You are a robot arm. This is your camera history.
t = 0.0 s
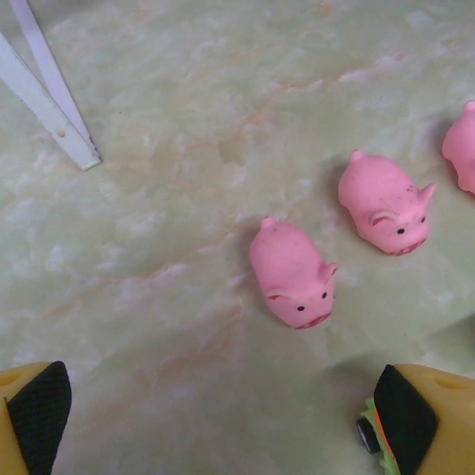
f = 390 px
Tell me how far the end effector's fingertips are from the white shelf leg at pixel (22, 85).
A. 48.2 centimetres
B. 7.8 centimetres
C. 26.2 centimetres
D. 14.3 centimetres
D.
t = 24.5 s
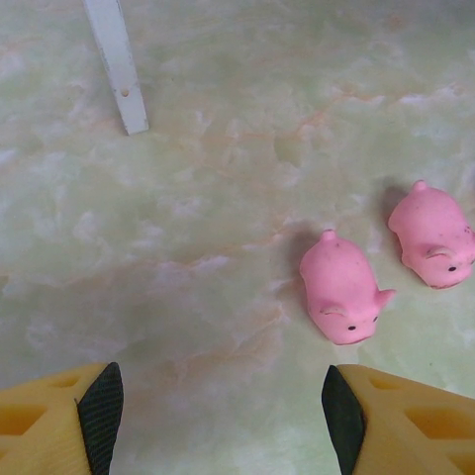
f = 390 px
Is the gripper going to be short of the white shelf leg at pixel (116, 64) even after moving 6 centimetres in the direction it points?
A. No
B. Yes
B.
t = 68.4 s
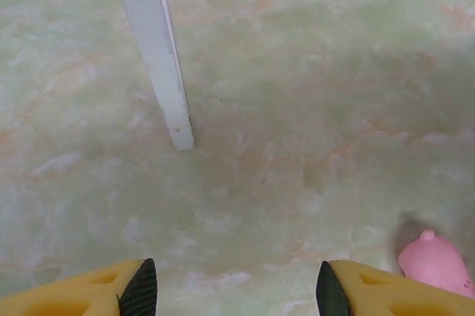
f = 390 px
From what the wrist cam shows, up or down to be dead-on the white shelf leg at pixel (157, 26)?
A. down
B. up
B.
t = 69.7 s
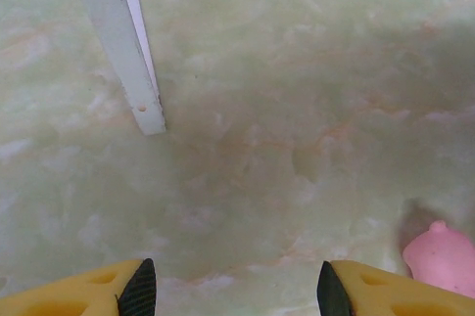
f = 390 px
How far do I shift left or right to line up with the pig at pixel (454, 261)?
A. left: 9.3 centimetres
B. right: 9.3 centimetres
B.
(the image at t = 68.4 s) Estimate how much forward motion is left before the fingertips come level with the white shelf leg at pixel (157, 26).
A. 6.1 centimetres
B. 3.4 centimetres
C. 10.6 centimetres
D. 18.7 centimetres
A.
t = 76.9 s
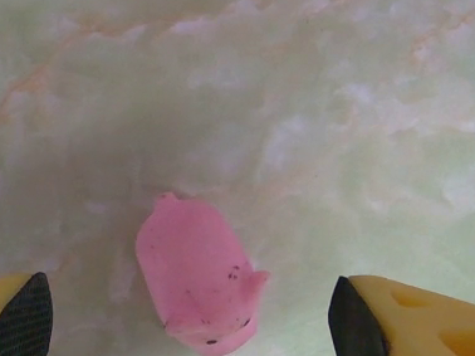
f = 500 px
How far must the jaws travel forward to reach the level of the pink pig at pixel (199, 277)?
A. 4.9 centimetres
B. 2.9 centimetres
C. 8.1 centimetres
B.
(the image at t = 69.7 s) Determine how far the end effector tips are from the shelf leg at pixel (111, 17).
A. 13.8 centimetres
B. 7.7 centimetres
B.
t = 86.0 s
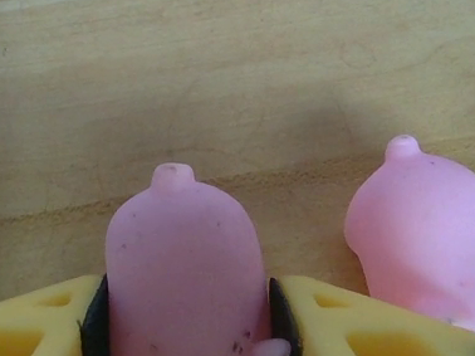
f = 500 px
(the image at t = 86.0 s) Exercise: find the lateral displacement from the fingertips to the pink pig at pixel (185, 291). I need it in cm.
Left: 0.1 centimetres
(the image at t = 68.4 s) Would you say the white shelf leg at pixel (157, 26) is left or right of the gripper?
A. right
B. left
B.
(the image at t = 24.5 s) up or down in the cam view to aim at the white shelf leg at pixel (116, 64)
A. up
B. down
A.
